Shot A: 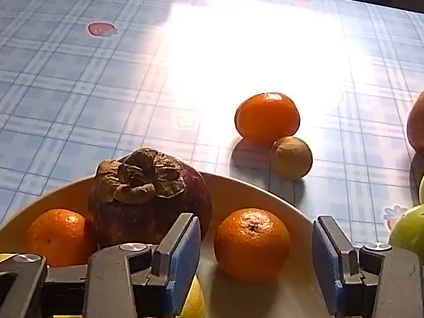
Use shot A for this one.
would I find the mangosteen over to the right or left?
left
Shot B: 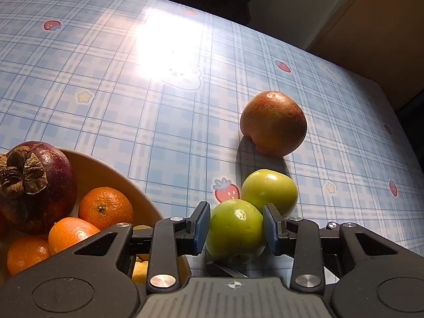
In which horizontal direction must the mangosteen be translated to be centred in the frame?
right
